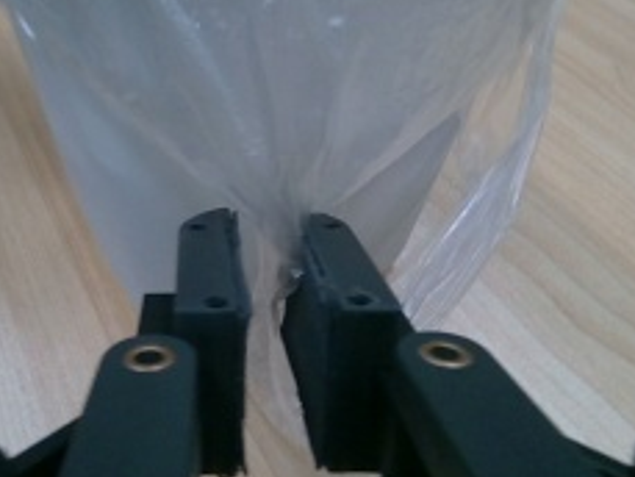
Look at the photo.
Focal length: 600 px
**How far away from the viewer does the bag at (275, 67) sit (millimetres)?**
Roughly 100 millimetres

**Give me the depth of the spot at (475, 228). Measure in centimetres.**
Roughly 24.3 centimetres

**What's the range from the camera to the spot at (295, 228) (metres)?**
Roughly 0.117 metres

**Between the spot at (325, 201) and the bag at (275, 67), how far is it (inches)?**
Roughly 1.3 inches

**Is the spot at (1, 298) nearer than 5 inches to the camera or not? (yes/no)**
No

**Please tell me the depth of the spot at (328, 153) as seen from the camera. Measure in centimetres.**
Roughly 11.6 centimetres

